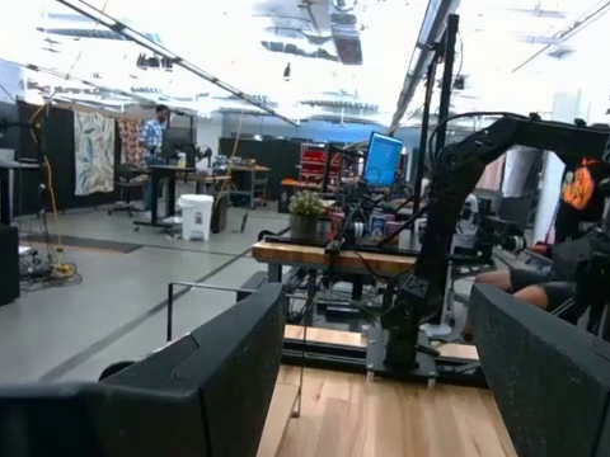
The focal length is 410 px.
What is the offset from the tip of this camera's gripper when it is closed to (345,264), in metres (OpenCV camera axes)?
(0.163, 0.143, 1.741)

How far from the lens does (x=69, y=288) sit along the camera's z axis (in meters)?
3.806

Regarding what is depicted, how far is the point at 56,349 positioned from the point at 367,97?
4377 millimetres

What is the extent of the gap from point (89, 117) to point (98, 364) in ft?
10.370

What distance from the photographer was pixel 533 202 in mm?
4295

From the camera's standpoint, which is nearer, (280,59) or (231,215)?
(280,59)

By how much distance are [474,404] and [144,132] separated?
5941 mm

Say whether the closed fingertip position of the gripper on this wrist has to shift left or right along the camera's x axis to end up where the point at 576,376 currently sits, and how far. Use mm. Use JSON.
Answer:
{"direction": "right", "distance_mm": 22}

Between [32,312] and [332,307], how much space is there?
88.53 inches

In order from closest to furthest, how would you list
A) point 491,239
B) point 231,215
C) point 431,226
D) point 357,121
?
point 431,226
point 491,239
point 357,121
point 231,215

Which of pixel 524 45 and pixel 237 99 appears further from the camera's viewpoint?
pixel 237 99

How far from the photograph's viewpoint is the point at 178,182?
621.3cm

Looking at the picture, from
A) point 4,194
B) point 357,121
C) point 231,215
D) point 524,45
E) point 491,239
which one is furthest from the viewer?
point 231,215

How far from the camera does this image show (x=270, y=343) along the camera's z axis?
0.090 m

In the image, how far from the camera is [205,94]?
5.848 meters

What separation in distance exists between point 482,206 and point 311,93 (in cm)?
404.0

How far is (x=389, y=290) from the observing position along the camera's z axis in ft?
2.420

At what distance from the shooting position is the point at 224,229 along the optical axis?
627.5 cm

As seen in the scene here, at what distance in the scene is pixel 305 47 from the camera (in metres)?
5.422

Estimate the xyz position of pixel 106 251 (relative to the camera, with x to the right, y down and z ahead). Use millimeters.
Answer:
(-2343, 280, 5119)

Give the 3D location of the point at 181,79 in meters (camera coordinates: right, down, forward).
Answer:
(-1.671, -2.035, 5.792)

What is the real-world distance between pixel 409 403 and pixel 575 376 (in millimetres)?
661

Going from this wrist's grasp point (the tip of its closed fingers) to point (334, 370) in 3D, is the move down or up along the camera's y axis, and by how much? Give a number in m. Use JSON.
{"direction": "down", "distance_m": 0.241}

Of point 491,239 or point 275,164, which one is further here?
point 275,164

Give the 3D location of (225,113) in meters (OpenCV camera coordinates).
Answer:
(-1.102, -1.621, 5.945)

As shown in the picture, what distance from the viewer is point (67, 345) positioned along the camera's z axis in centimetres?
272.7

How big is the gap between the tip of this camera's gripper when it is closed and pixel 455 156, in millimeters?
581
